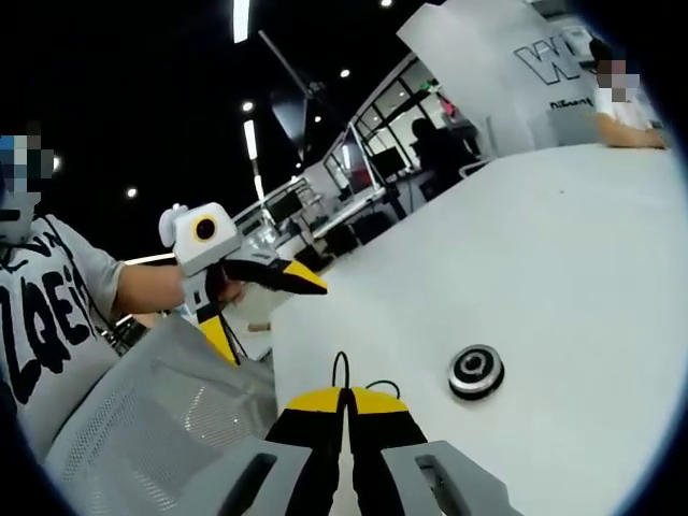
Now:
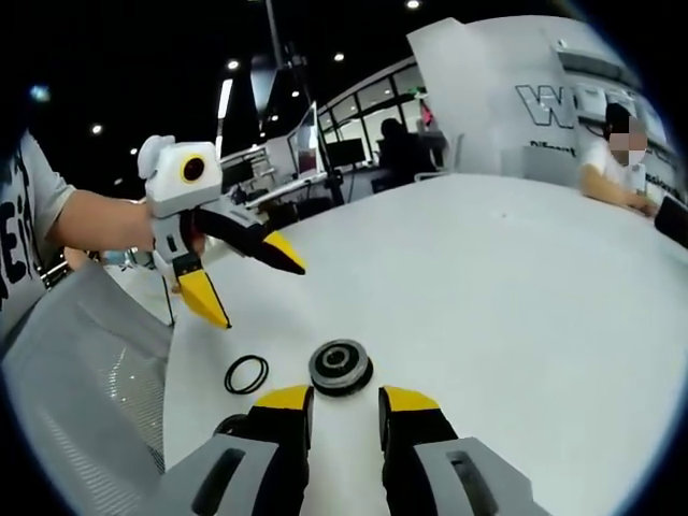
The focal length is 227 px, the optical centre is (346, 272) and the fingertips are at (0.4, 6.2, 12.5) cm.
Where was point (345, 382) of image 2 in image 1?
[486, 385]
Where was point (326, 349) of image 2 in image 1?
[463, 356]
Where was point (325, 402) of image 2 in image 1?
[464, 408]
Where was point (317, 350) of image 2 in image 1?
[454, 358]
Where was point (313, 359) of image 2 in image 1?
[451, 367]
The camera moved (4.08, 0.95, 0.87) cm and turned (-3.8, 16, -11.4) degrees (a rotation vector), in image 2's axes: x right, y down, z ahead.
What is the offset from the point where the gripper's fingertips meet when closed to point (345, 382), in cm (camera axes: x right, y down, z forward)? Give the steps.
Same point in image 1: (486, 385)
Lens distortion: too large to triangulate
Depth ≈ 13.2 cm
Right of the camera ≈ -0.1 cm
Down from the camera ≈ 7.0 cm
From the fingertips = (right, down, depth) − fingertips = (-0.1, 7.0, 13.2) − (0.4, 6.2, 12.5) = (-0.5, 0.8, 0.7) cm
If I closed now, would that point be between the fingertips? maybe
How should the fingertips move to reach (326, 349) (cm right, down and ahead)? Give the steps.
Same point in image 1: (463, 356)
Lens distortion: too large to triangulate
Depth ≈ 15.6 cm
Right of the camera ≈ -1.5 cm
Down from the camera ≈ 5.6 cm
From the fingertips = (right, down, depth) − fingertips = (-1.5, 5.6, 15.6) − (0.4, 6.2, 12.5) = (-1.9, -0.6, 3.1) cm
If I closed now, would that point be between the fingertips? no
